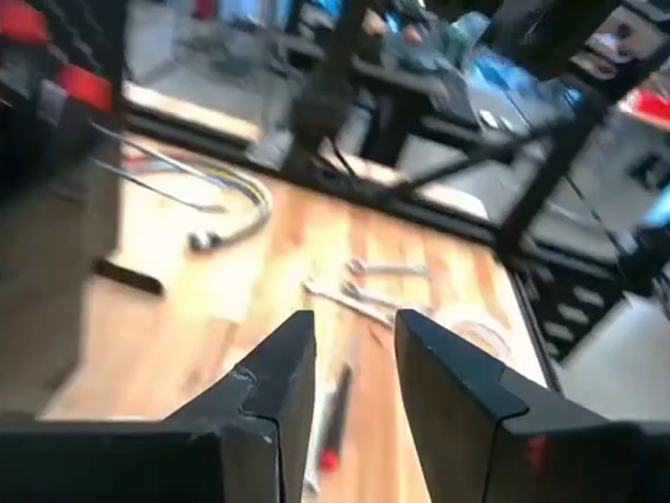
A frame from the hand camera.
Q: If you cut the photo in half but wanted to keep the red cap at <85, 85>, which half would you throw away, left or right?
A: right
Q: For a grab at the centre of this view, which way should the robot correct to get the red cap at <85, 85>, left or right?
A: left
